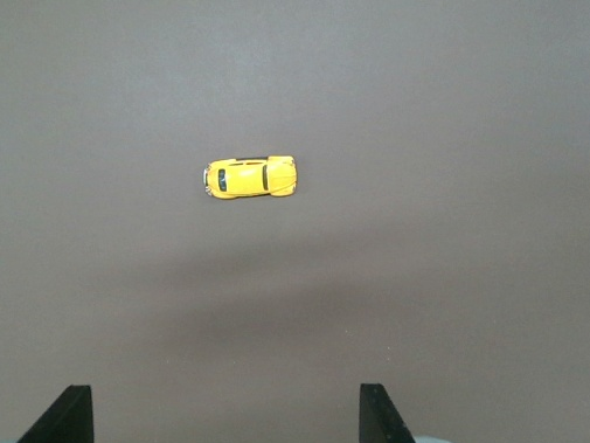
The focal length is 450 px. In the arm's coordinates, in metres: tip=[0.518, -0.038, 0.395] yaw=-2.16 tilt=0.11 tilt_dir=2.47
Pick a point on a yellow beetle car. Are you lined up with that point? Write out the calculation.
Yellow beetle car: pixel (248, 177)
Where the gripper would land: (250, 206)
Error right in the picture ≈ -0.001 m
Error up in the picture ≈ 0.039 m
Picture right, in the arm's axes = (cos(yaw), sin(yaw)) = (cos(-2.16), sin(-2.16)) = (-0.556, -0.831)
Picture up, in the arm's axes = (-sin(yaw), cos(yaw)) = (0.831, -0.556)
Move = error right × picture right + error up × picture up = -0.001 × (-0.556, -0.831) + 0.039 × (0.831, -0.556) = (0.033, -0.021) m
Target = tip + move = (0.518, -0.038) + (0.033, -0.021) = (0.551, -0.059) m
Length of the move = √(0.033² + (-0.021)²) = 0.039 m
Lined up (within 0.02 m)? 0.039 ≥ 0.02, so no
